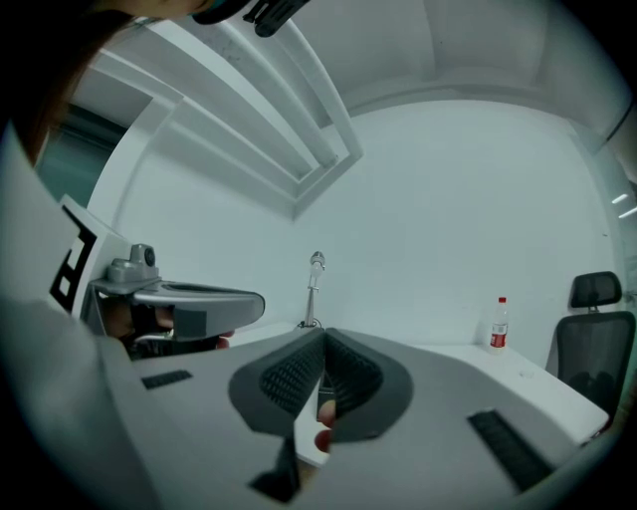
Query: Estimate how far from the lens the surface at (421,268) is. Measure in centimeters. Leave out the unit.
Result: 62.9
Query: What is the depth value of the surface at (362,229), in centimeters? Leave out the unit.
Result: 81.0
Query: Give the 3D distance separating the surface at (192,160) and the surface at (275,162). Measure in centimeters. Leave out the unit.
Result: 55.8
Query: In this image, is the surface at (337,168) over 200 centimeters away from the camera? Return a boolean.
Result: False
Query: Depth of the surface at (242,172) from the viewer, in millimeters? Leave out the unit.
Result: 734
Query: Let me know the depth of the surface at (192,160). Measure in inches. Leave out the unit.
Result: 19.7
